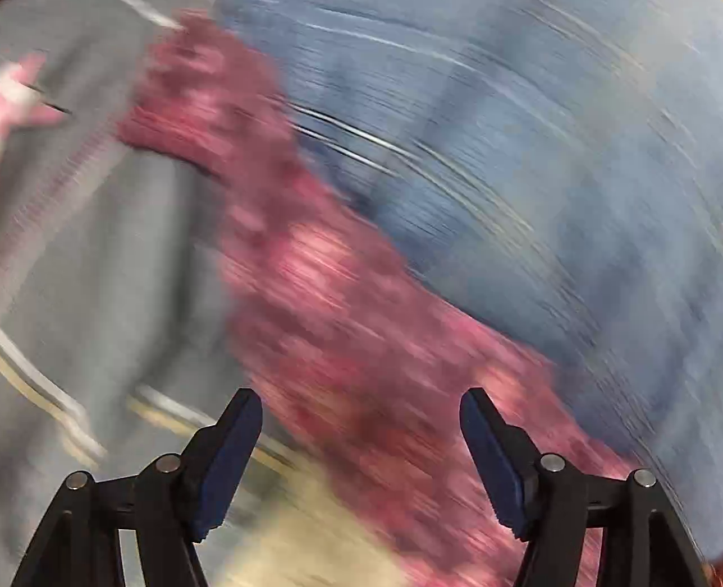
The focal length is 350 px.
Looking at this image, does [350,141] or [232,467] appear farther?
[350,141]

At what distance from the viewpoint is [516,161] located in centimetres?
17.5

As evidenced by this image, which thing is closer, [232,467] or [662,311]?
[232,467]

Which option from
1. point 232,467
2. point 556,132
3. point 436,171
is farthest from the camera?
point 436,171

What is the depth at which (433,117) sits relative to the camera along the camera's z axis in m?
0.180

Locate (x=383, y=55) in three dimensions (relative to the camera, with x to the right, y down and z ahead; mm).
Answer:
(12, -139, 166)

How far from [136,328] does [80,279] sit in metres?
0.045

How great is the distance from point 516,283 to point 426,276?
0.061 m

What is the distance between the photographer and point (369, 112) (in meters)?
0.187

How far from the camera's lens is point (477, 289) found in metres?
0.222

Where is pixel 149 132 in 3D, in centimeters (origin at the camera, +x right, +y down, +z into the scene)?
(-12.8, -9.8, 16.3)

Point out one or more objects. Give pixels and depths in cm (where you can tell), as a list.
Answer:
- grey garment [57,227]
- blue plaid pillow [573,172]: 16.3 cm

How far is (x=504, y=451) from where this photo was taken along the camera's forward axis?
0.258 feet

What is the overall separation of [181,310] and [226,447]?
0.124 metres

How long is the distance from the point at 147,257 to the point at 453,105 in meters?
0.194

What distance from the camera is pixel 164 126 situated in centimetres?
16.5

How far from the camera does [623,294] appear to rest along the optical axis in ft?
0.587

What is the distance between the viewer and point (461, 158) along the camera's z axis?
0.614ft
